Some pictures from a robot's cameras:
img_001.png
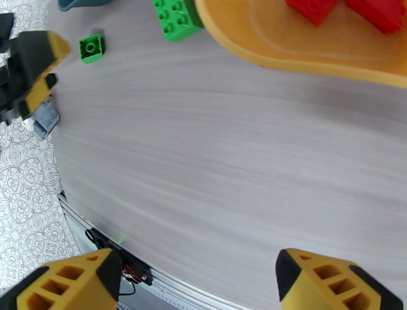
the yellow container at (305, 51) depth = 0.130 meters.
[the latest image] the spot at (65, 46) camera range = 0.166 meters.
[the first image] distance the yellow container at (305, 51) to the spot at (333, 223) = 0.150 meters.
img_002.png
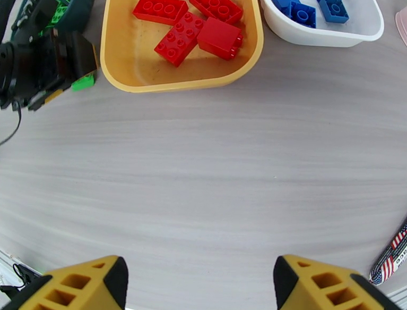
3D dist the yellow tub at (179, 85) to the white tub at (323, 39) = 0.165 meters.
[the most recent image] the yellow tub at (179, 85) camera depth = 0.188 meters.
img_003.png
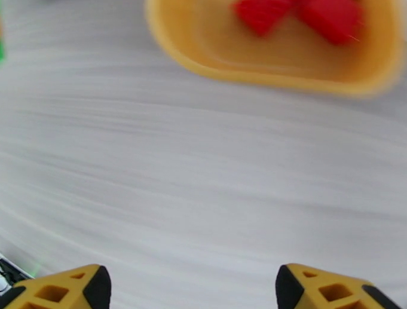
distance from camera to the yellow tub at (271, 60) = 0.178 meters.
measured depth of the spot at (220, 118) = 0.200 meters.
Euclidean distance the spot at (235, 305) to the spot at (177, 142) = 0.187 meters.
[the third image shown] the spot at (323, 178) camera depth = 0.193 meters.
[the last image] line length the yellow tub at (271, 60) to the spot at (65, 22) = 0.209 meters.
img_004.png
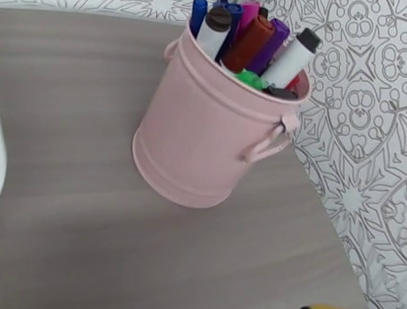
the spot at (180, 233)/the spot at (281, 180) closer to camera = The spot at (180, 233).
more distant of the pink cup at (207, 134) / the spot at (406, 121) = The spot at (406, 121).
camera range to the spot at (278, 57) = 0.218 meters.
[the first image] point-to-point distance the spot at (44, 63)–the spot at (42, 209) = 0.565 meters.
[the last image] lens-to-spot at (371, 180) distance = 0.366 meters.
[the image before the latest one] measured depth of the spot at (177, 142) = 0.211 meters.
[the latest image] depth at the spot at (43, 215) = 0.218 meters.
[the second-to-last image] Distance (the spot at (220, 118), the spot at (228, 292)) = 0.179 meters.
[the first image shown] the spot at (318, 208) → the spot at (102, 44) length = 0.324 meters.
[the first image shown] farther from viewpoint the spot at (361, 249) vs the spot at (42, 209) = The spot at (42, 209).
